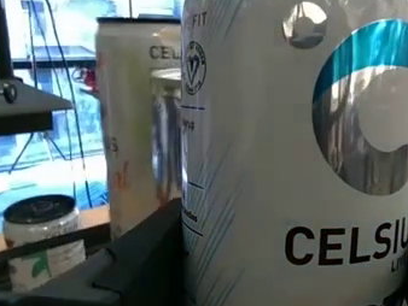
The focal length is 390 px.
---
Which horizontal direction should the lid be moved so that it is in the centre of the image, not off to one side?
right
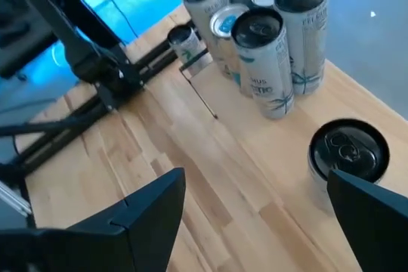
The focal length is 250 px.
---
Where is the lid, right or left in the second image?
right
